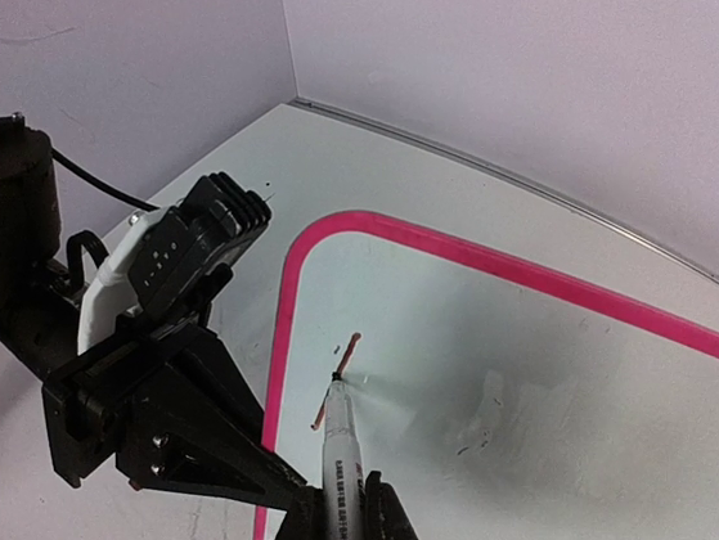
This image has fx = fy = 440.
range offset the whiteboard seen at (546,396) behind the white marker seen at (349,476) (inches) ... 1
nearest pick (point (525,180), point (175,345)) ... point (175,345)
camera depth of point (691,64) (inches) ... 13
